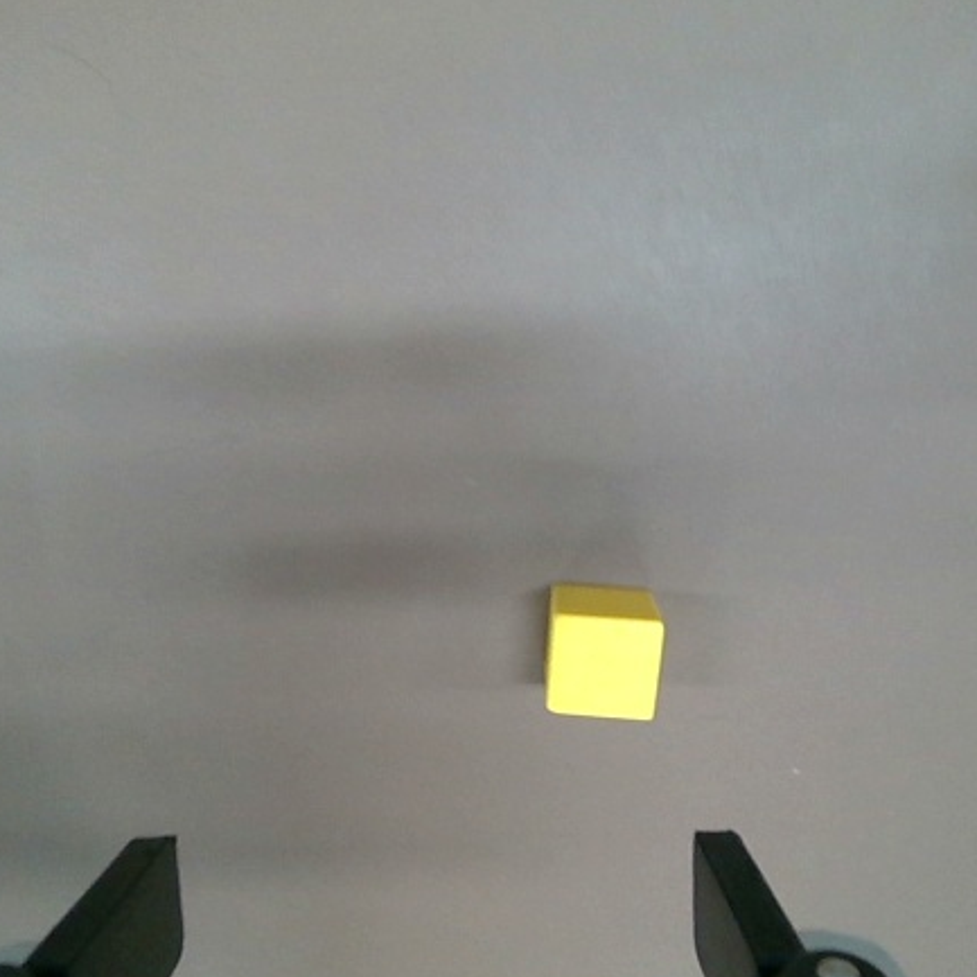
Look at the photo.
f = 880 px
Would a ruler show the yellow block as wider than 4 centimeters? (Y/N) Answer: Y.
